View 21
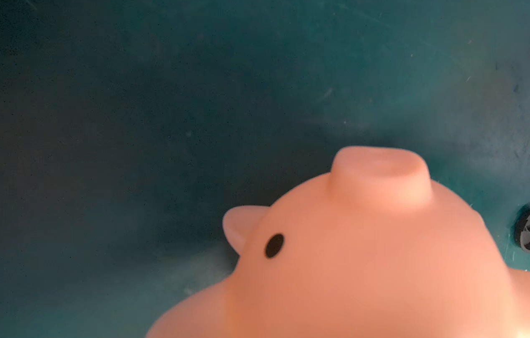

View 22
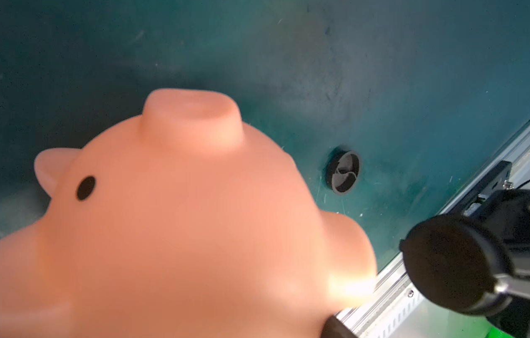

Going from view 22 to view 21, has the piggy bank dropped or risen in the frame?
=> dropped
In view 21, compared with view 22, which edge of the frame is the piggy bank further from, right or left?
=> left
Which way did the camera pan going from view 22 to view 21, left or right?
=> left
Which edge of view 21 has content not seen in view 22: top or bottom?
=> top
